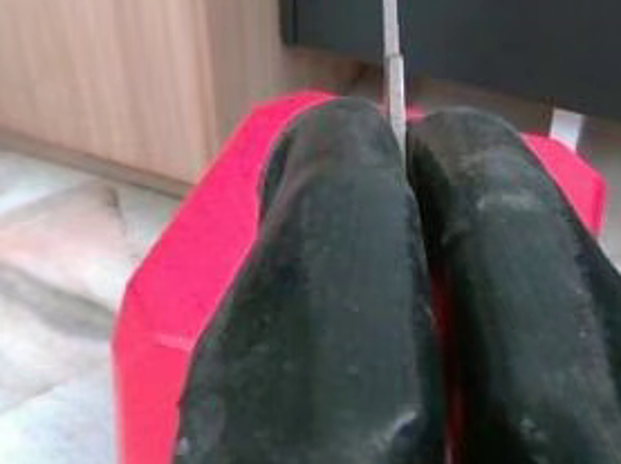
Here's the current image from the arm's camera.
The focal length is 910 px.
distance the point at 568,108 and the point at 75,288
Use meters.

approximately 0.611 metres

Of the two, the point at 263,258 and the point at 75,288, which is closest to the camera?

the point at 263,258

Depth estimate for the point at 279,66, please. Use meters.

approximately 1.110 metres

